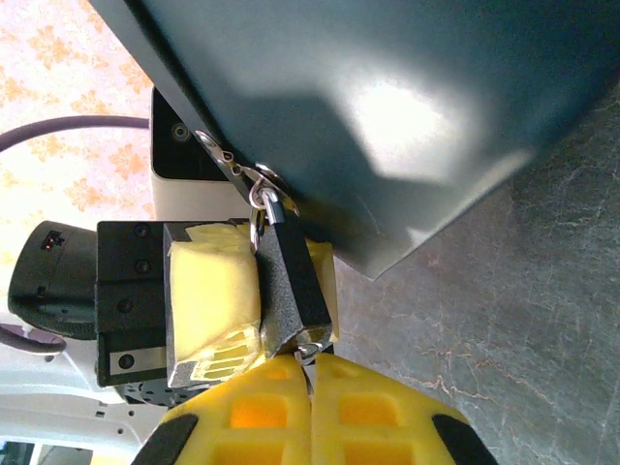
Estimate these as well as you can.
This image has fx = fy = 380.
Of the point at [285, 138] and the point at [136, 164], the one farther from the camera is the point at [136, 164].
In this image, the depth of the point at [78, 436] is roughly fourteen inches.
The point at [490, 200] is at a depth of eight inches.
